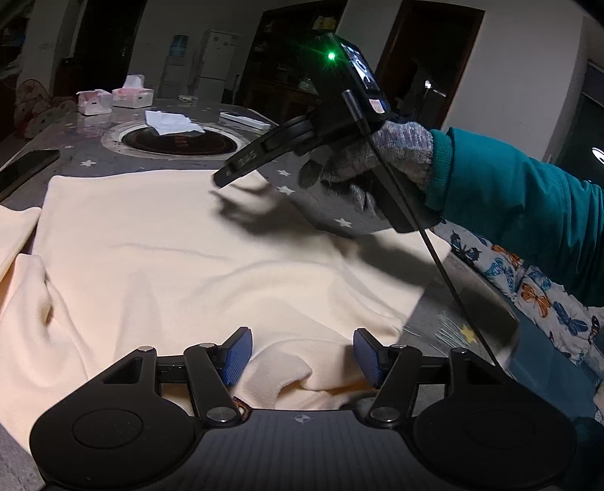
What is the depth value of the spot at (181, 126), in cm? 54.3 centimeters
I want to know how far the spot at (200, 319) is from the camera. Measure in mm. 167 millimeters
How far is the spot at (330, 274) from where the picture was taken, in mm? 239 millimeters
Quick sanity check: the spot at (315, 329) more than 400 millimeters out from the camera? no
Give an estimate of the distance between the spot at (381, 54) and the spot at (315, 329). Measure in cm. 277.8 centimeters
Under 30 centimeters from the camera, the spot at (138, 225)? yes
